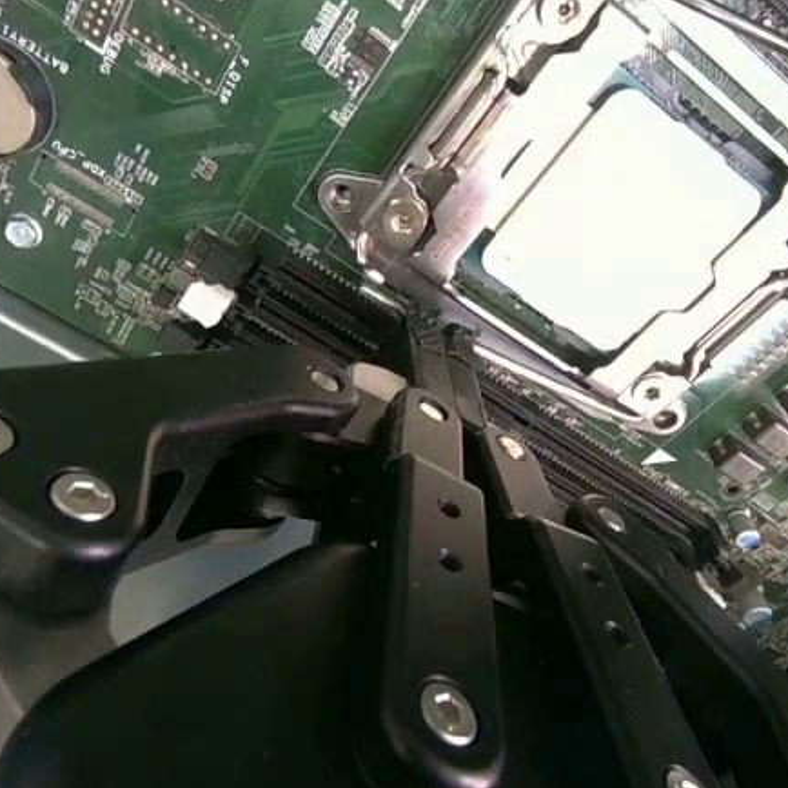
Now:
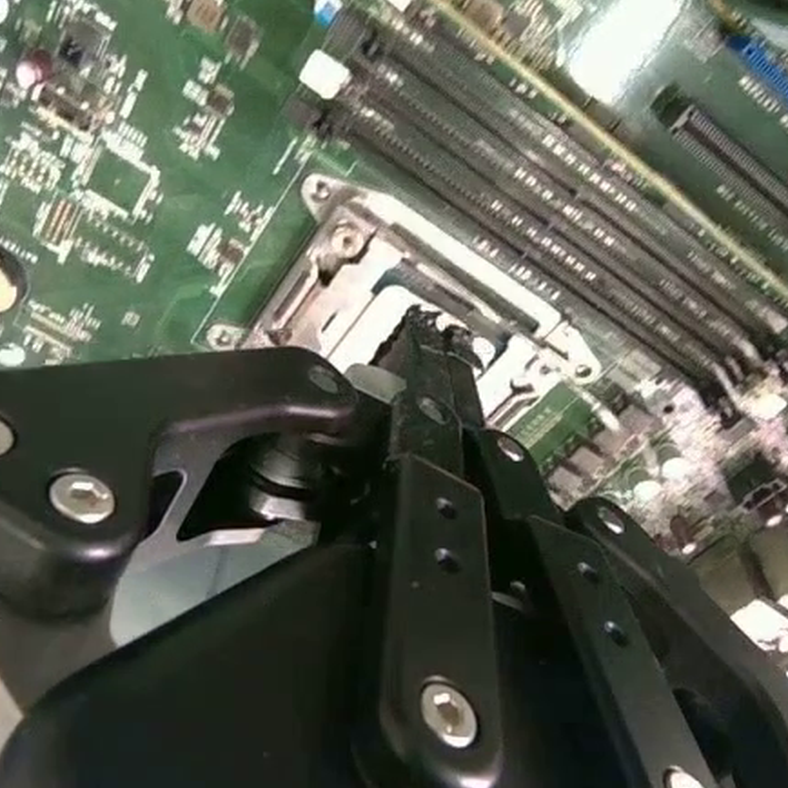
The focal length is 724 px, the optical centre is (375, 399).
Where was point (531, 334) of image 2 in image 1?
out of view
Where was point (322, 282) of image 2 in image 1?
[514, 88]
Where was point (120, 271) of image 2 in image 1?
[196, 85]
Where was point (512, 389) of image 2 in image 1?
[769, 272]
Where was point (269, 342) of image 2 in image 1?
[414, 198]
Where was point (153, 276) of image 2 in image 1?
[245, 94]
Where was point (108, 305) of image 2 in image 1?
[172, 146]
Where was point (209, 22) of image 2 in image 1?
out of view
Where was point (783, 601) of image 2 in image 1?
out of view
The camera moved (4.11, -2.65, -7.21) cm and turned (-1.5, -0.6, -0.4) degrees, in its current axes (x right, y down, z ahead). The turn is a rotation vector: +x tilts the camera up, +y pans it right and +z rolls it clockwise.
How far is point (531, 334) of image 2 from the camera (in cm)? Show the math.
Same point in image 1: out of view, so can't triangulate
Depth by eye ≈ 20.8 cm
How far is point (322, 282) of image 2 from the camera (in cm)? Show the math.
Same point in image 1: (514, 88)
Lens distortion: small
Corrected for the turn = (514, 88) rotated by (1.5, 0.6, 0.4) degrees = (526, 66)
Disparity in y = 66 - 282 = -216 px
Pixels from centre = 66 - 399 = -333 px
Depth = (focal length · move down - pixels from centre · move ahead) / disparity = (724 · (-2.65) - (-333) · (-7.21)) / (-216) = (-1918.6 - 2400.93) / (-216) = -4319.53 / (-216) = 20.0 cm
